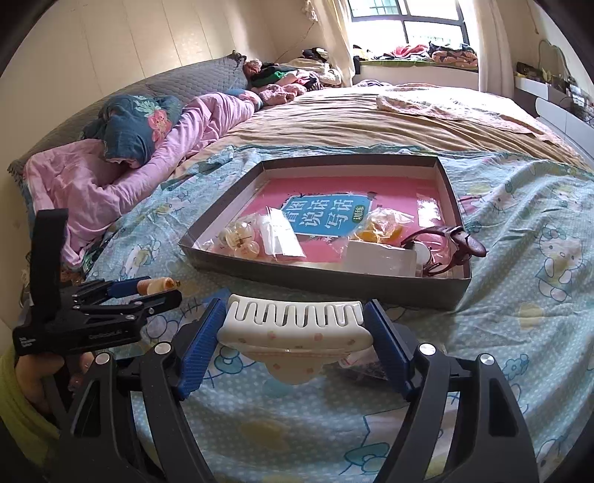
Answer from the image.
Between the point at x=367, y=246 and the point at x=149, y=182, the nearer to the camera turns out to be the point at x=367, y=246.
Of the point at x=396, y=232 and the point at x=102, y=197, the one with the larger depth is the point at x=102, y=197.
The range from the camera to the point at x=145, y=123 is 0.495 metres.
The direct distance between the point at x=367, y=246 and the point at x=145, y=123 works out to 0.690 metres.
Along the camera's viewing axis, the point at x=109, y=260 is 0.347 metres out.
